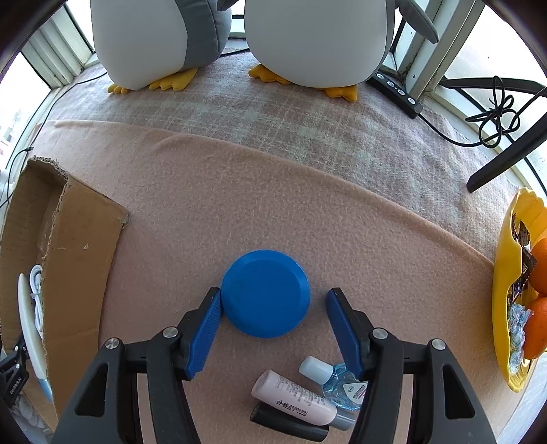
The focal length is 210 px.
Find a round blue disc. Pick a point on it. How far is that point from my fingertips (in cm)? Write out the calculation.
Where the fingertips would meet: pixel (276, 295), depth ≈ 12.9 cm
Round blue disc: pixel (265, 292), depth ≈ 10.8 cm
Forward = object depth − fingertip depth = 10.8 − 12.9 = -2.1 cm
Right of the fingertips ≈ -0.6 cm
Down from the fingertips ≈ -0.7 cm
Distance = √(forward² + right² + down²) = √((-2.1)² + (-0.6)² + (-0.7)²) = 2.3 cm
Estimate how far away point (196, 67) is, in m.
0.15
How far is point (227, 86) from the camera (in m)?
0.16
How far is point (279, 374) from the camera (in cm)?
11.2
